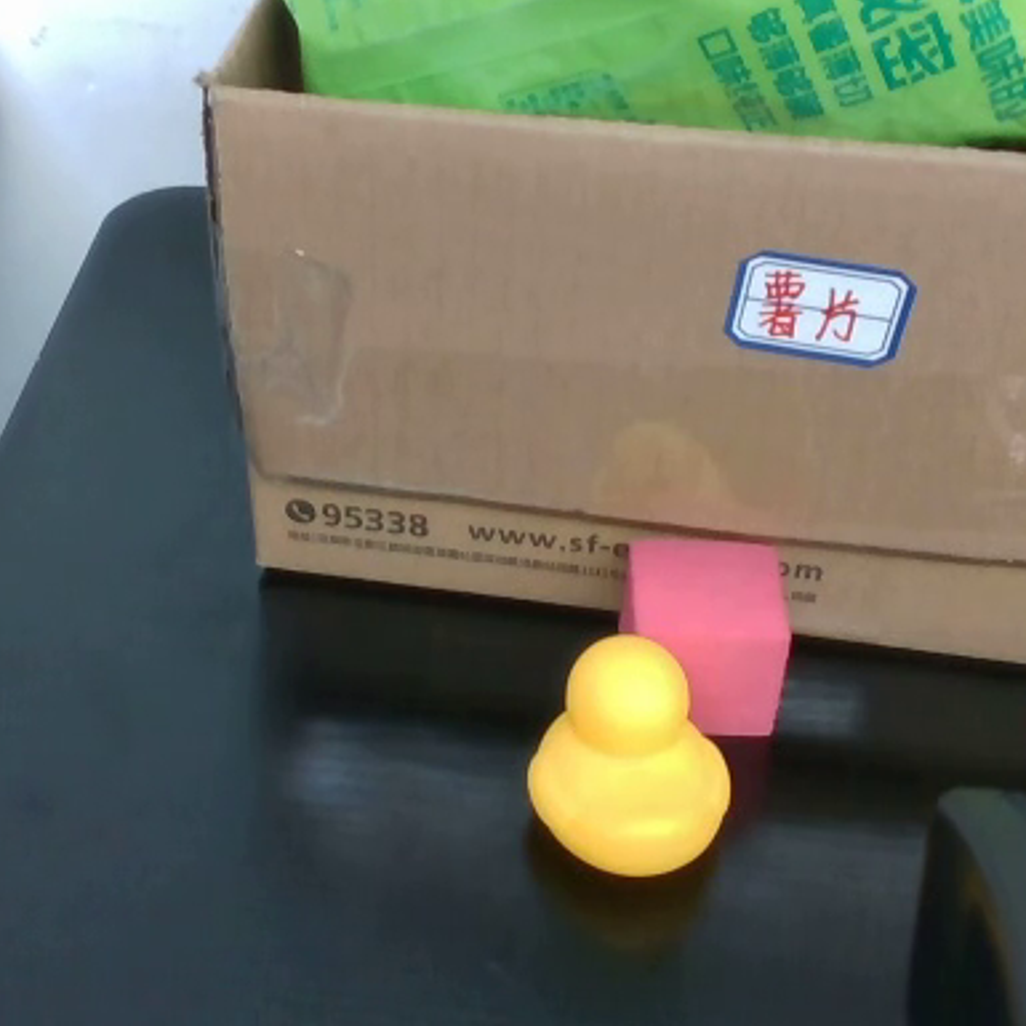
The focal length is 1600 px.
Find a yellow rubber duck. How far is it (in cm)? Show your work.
Location: (632, 758)
Opposite edges: (593, 866), (681, 672)
Size in the image = sqrt((681 - 593)^2 + (866 - 672)^2) = 213 px
Physical size: about 4.9 cm
Depth = focal length * physical size / size in the image = 1600 * 4.9 / 213 = 36.8 cm
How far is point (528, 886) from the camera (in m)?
0.369
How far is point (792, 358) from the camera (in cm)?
37.2
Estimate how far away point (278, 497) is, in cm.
43.2
